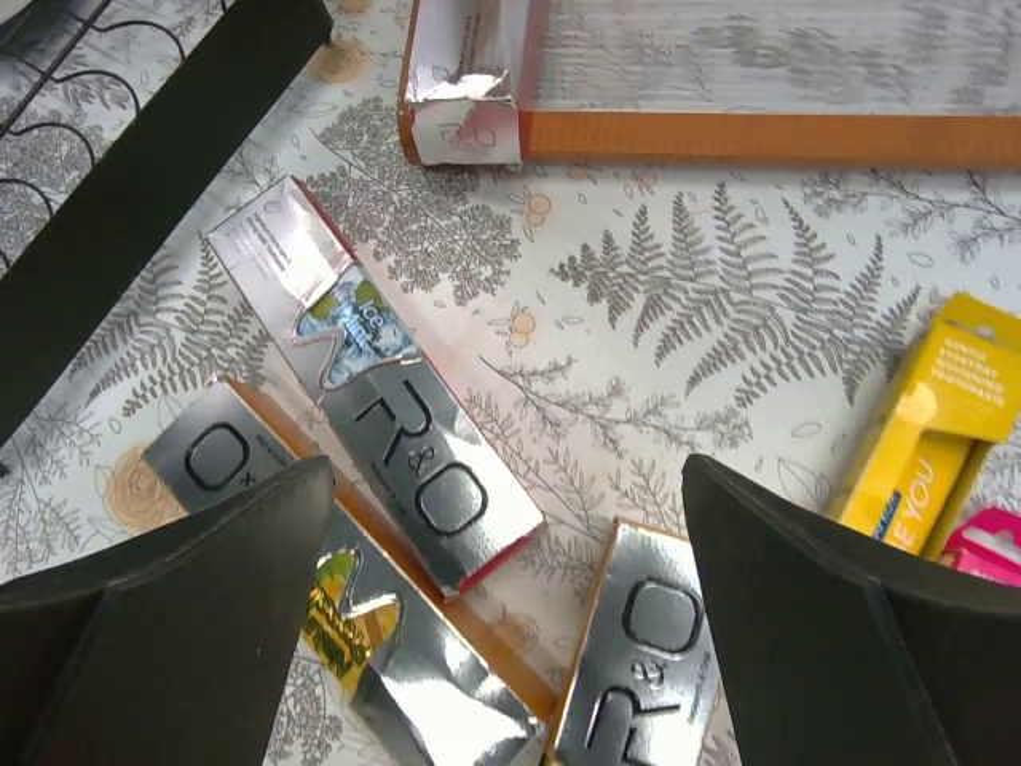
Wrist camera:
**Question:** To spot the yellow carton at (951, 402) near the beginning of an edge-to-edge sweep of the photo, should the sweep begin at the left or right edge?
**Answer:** right

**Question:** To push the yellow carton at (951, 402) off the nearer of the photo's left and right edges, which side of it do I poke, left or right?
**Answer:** left

